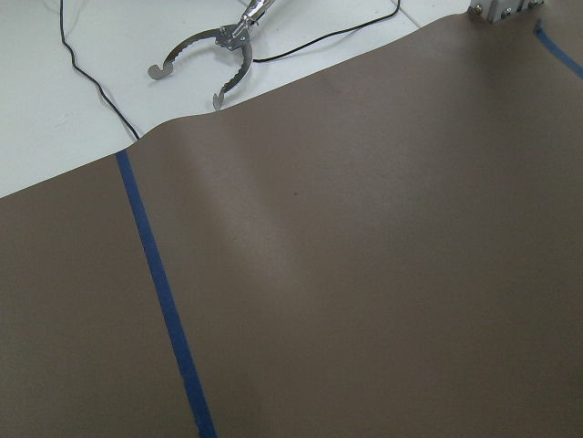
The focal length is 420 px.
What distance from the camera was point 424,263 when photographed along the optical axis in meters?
0.30

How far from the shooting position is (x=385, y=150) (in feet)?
1.15

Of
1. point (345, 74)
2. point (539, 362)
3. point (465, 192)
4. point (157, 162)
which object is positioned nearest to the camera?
point (539, 362)

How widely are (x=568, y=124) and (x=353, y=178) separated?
18.2 cm

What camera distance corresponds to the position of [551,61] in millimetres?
381

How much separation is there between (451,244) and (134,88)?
1.535 feet

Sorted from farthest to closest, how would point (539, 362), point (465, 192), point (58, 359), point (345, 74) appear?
point (345, 74), point (465, 192), point (58, 359), point (539, 362)

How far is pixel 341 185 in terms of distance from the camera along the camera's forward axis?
33.6 centimetres

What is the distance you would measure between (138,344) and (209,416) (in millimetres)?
71

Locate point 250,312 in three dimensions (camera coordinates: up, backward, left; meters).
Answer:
(-0.062, -0.291, 0.028)

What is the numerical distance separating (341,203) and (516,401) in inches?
6.72

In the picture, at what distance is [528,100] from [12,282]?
44.3cm

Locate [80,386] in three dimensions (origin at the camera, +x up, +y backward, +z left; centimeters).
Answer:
(-10.8, -27.6, 13.8)

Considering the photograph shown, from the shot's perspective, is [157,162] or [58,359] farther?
[157,162]

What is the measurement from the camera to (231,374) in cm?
27.1

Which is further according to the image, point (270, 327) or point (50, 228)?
point (50, 228)

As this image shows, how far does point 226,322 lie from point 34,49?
59.4 centimetres

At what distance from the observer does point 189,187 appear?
0.35 metres

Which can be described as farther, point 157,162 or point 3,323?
point 157,162

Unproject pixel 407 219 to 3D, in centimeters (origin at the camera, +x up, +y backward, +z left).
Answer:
(0.2, -31.5, -8.6)

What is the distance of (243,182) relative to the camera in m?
0.35

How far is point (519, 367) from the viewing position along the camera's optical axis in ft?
0.84

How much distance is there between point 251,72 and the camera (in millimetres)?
570
